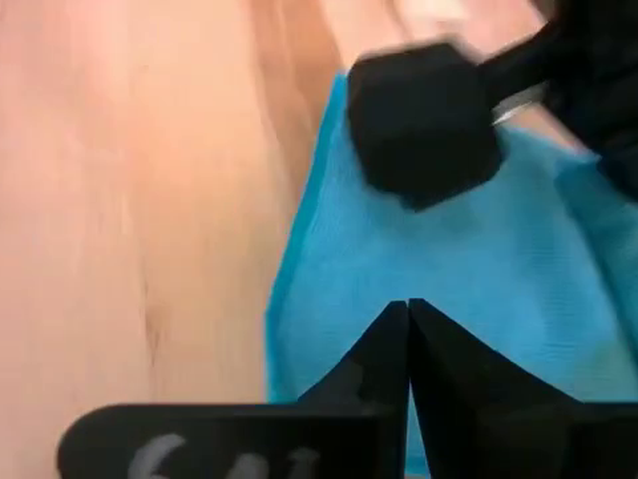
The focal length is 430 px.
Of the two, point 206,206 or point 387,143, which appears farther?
point 206,206

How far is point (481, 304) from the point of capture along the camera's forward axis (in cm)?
14.8

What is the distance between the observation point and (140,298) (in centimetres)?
13.8

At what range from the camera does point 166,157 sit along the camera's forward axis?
0.545 ft

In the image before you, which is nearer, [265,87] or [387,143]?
[387,143]

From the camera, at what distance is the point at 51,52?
18.4 cm

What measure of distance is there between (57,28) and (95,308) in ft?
0.424

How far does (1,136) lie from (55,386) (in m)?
0.093

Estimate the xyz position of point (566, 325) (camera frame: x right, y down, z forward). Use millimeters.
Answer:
(89, 31, 146)

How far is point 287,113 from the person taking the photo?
0.611ft

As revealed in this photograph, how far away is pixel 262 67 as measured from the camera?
19.8cm

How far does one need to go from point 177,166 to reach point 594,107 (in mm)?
139

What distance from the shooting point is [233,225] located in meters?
0.155

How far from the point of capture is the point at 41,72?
0.585 feet

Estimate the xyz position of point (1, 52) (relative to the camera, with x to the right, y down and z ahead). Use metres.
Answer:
(-0.122, -0.072, 0.181)

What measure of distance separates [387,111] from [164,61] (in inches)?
4.76
